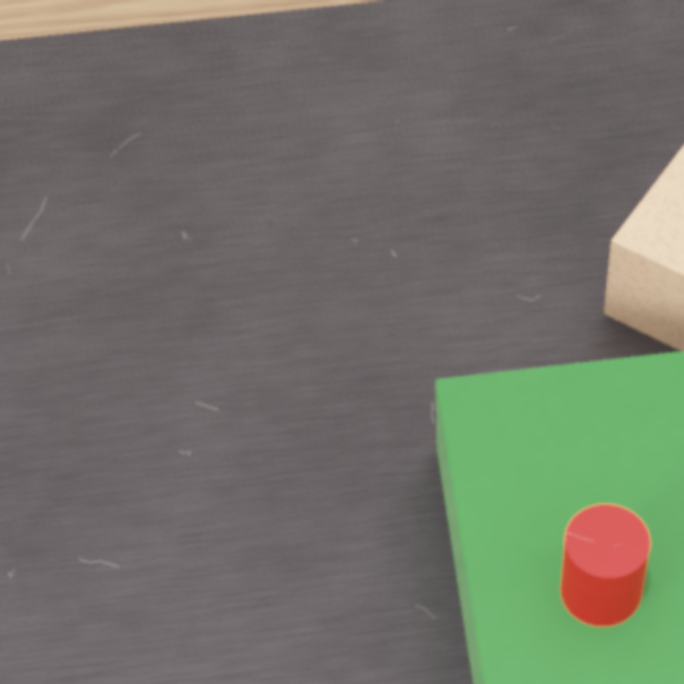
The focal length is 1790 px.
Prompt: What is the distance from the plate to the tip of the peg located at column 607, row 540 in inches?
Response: 1.1 in

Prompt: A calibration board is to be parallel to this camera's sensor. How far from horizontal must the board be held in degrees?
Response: 37 deg

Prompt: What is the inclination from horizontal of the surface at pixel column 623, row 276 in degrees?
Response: 90 deg

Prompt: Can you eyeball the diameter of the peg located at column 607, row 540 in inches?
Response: 0.9 in

